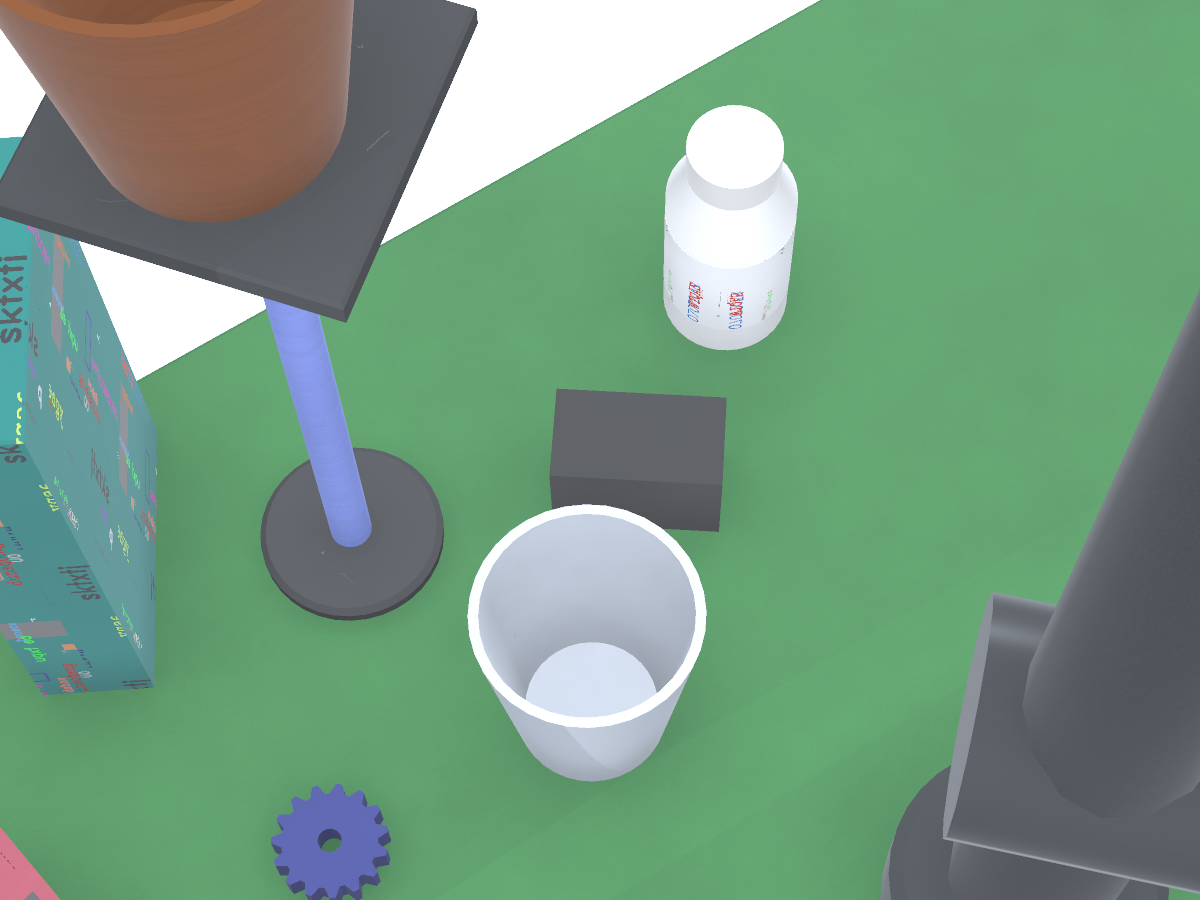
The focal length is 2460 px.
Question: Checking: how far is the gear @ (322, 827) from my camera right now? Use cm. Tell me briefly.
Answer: The gear @ (322, 827) appears at a camera distance of 75.1 cm.

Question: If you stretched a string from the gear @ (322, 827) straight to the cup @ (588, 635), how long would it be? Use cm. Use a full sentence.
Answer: The cup @ (588, 635) lies at a distance from the gear @ (322, 827) of about 10.3 cm.

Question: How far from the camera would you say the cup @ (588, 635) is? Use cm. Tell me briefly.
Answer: The cup @ (588, 635) lies at roughly 77.8 cm from the camera.

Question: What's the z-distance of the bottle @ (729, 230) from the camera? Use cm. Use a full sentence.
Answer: As far as I can tell, the bottle @ (729, 230) is 76.4 cm from the camera.

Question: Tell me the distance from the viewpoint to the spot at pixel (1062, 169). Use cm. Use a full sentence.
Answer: The range from the camera to the spot at pixel (1062, 169) is 85.8 cm.

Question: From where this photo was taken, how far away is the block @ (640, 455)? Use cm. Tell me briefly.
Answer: The camera is separated from the block @ (640, 455) by 77.3 cm.

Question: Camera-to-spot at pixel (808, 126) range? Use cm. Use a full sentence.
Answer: From where the picture was taken, the spot at pixel (808, 126) is about 86.7 cm away.

